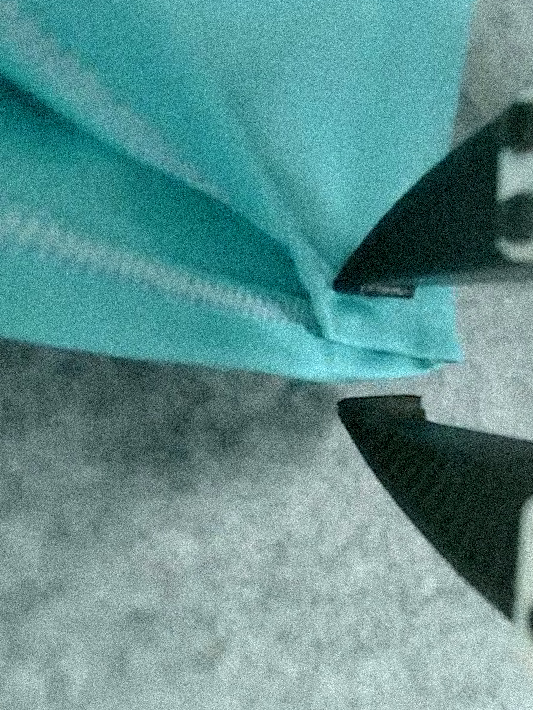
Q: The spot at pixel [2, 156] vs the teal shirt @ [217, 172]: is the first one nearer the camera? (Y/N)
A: Y.
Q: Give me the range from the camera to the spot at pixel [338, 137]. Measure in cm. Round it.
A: 13 cm.
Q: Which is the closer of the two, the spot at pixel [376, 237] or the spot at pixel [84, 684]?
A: The spot at pixel [84, 684].
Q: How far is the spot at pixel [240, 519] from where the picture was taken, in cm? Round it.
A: 11 cm.
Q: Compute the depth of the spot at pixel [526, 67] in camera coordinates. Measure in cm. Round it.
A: 19 cm.
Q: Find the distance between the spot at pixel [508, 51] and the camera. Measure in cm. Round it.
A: 18 cm.
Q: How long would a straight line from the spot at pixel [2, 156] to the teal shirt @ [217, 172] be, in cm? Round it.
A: 4 cm.
